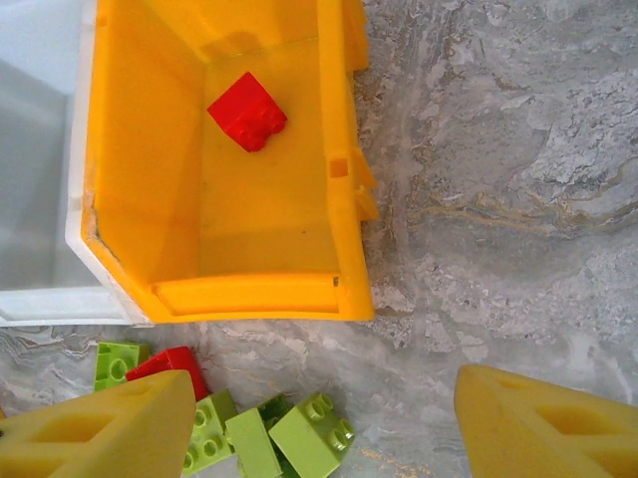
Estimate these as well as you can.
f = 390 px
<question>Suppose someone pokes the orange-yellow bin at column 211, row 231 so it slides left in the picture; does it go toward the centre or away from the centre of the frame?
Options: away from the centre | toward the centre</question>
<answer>away from the centre</answer>
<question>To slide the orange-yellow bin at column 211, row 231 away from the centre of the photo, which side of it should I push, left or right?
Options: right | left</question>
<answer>right</answer>
